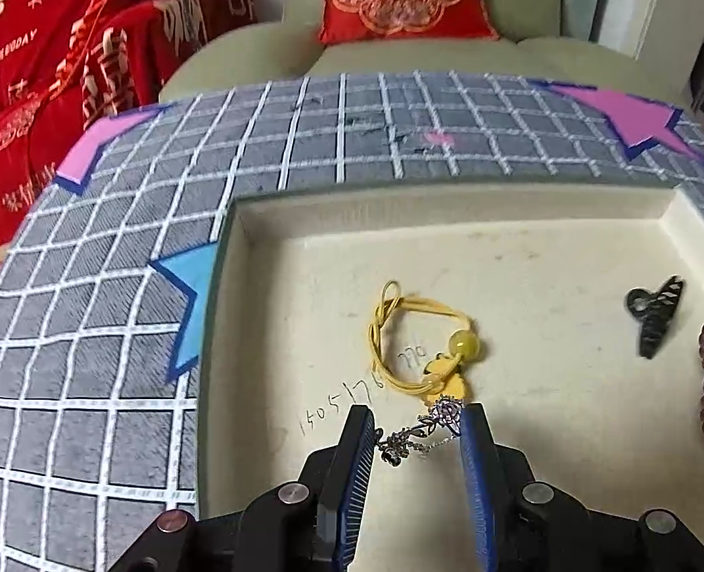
depth of point (380, 264)
Answer in a sentence.
=> The camera sees point (380, 264) at a depth of 20.9 cm.
Estimate the camera's range to point (556, 331). Answer in a sentence.
=> The distance from the camera to point (556, 331) is 17.6 cm.
Check which of point (408, 243) and point (517, 340) is farther from the camera. Answer in a sentence.
=> Of the pair point (408, 243) and point (517, 340), the one farther out is point (408, 243).
Depth estimate for point (309, 105), please. Answer in a sentence.
=> The image puts point (309, 105) at a depth of 34.1 cm.
What is the distance between point (517, 340) and point (657, 409), measured point to point? Answer in a sentence.
=> Measured in 3D, the distance from point (517, 340) to point (657, 409) is 7.9 cm.
What distance is point (657, 409) from the camera at? Answer in a sentence.
=> The camera sees point (657, 409) at a depth of 14.4 cm.
